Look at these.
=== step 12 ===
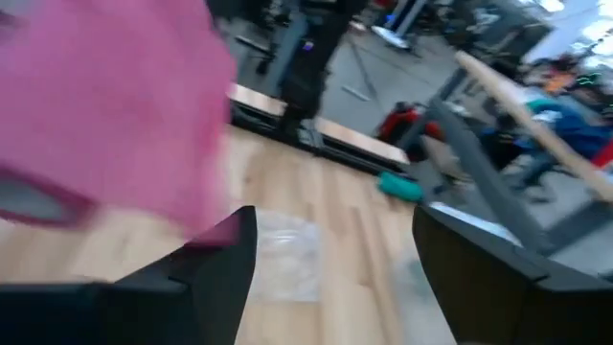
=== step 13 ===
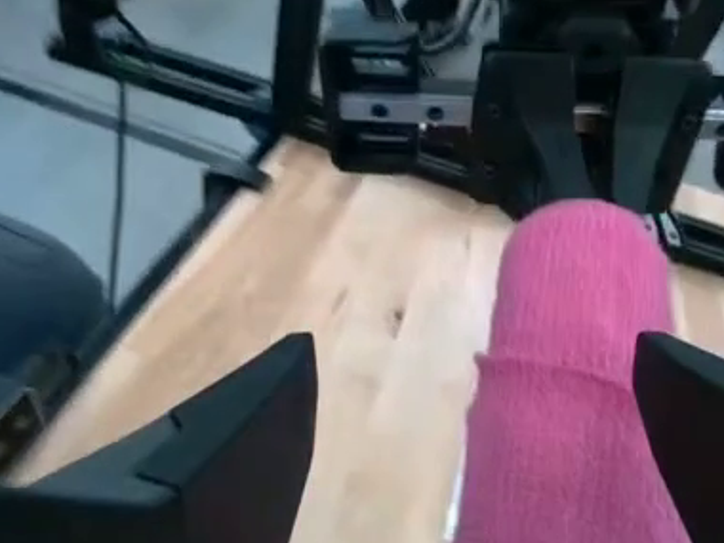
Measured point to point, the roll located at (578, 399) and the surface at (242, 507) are 0.07 m apart.
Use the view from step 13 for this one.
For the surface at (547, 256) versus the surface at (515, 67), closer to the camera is the surface at (547, 256).
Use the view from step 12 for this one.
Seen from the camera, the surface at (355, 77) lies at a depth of 3.77 m.
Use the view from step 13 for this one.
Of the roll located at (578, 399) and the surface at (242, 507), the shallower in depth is the surface at (242, 507).
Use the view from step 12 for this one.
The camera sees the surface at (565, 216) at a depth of 1.10 m.
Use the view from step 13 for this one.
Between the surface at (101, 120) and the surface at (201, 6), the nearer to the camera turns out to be the surface at (101, 120).
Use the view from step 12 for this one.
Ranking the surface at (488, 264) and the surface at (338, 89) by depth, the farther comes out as the surface at (338, 89).
